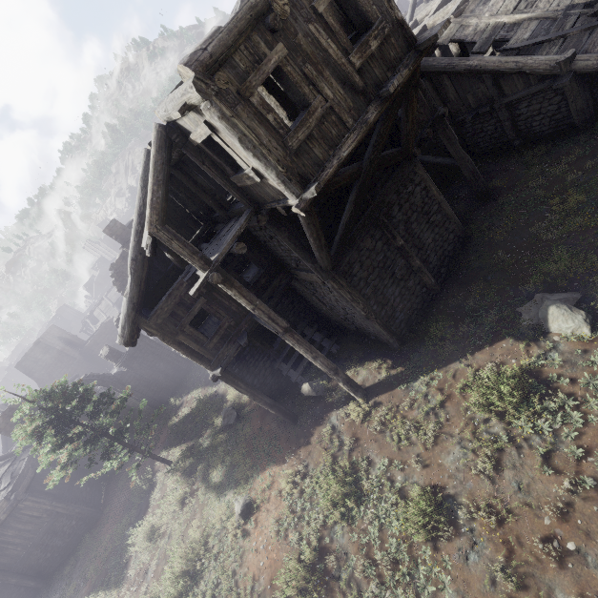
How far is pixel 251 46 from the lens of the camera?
561 centimetres

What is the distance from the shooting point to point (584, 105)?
441 inches

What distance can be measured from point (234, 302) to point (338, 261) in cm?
415

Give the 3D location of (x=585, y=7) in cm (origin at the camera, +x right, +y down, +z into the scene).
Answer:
(1075, -1097, 1145)

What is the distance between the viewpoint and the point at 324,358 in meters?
10.1

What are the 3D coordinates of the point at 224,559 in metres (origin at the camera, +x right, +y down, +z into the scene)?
(-2.71, 9.50, 11.11)

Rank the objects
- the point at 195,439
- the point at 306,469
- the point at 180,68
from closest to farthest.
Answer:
the point at 180,68 → the point at 306,469 → the point at 195,439

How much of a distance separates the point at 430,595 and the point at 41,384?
45.8m

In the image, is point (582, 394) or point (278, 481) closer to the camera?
point (582, 394)

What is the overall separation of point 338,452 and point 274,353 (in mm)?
5429

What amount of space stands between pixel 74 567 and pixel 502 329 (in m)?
26.4

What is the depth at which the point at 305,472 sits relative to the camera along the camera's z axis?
11.0 metres

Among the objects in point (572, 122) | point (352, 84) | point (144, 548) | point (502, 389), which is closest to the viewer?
point (352, 84)

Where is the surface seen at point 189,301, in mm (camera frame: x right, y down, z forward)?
(-3690, 91, 10291)

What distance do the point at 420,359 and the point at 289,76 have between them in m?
8.89

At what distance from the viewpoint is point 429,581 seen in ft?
22.0

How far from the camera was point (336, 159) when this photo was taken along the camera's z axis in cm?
656

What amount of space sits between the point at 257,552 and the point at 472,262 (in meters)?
12.7

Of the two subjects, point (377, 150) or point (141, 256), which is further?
point (141, 256)

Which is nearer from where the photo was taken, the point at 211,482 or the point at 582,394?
the point at 582,394

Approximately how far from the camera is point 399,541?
759cm

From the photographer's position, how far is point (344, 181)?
7679mm

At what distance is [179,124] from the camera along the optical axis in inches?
272
